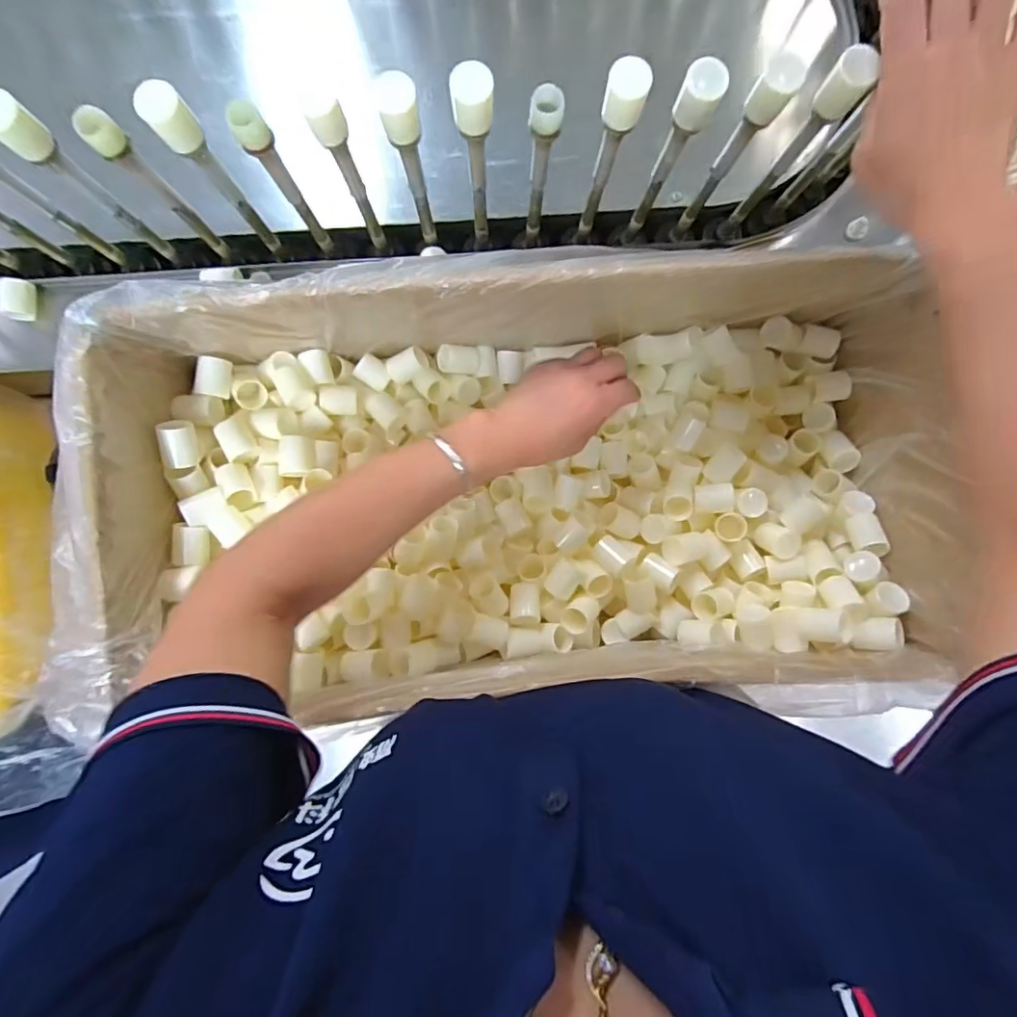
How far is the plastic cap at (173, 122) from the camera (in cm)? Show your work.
Edges: (139, 84), (201, 148)
Actual size ~ 5.9 cm
Apparent size = sqrt((201 - 139)**2 + (148 - 84)**2) = 89 px
Focal length ~ 560 px
Depth = focal length * actual size / apparent size = 560 * 5.9 / 89 = 37.1 cm
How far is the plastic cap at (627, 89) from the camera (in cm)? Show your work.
Edges: (636, 56), (616, 132)
Actual size ~ 5.3 cm
Apparent size = sqrt((636 - 616)**2 + (132 - 56)**2) = 79 px
Depth = focal length * actual size / apparent size = 560 * 5.3 / 79 = 37.6 cm
